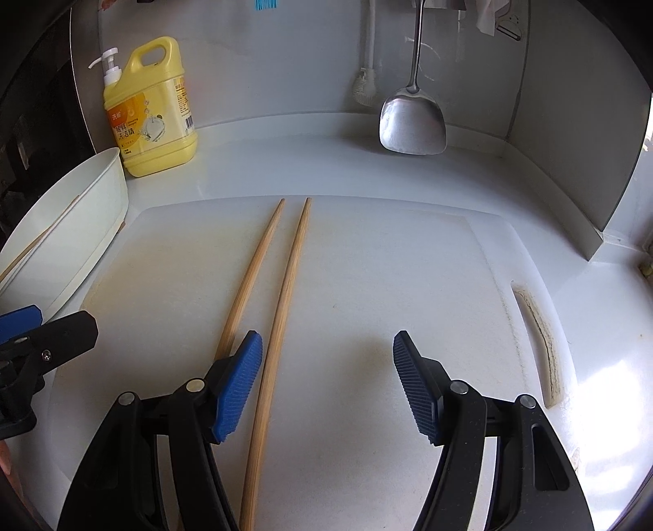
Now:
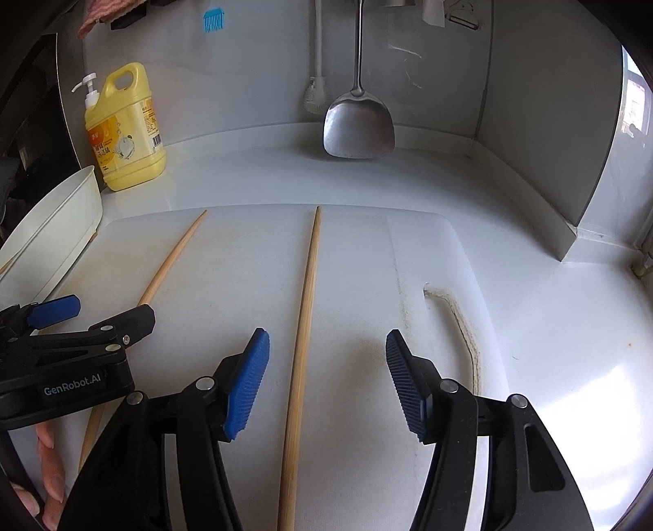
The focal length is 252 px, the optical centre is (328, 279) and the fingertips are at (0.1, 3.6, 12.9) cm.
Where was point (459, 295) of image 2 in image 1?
[532, 291]
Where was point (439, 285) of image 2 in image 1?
[519, 282]
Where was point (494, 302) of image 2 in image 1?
[554, 298]
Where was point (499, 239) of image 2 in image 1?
[543, 240]
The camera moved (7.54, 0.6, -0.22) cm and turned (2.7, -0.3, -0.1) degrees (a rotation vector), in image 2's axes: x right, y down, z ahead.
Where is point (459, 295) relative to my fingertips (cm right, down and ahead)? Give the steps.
Same point in image 1: (532, 291)
Lens distortion: too large to triangulate
Depth by eye ~ 14.9 cm
Right of the camera ~ 8.6 cm
Down from the camera ~ 1.1 cm
Offset = (right, down, depth) - fingertips = (8.6, 1.1, 14.9) - (0.1, 3.6, 12.9) = (8.5, -2.5, 2.0) cm
Is that point where the fingertips would close? no
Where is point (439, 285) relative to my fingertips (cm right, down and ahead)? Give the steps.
Same point in image 1: (519, 282)
Lens distortion: too large to triangulate
Depth by eye ~ 15.4 cm
Right of the camera ~ 7.3 cm
Down from the camera ~ 0.4 cm
Offset = (right, down, depth) - fingertips = (7.3, 0.4, 15.4) - (0.1, 3.6, 12.9) = (7.2, -3.2, 2.5) cm
Is that point where the fingertips would close? no
